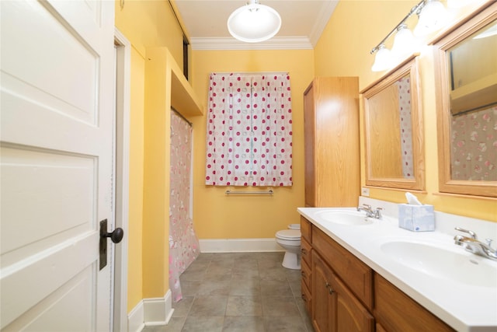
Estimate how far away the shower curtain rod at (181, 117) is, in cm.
232.3
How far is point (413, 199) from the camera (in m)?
1.053
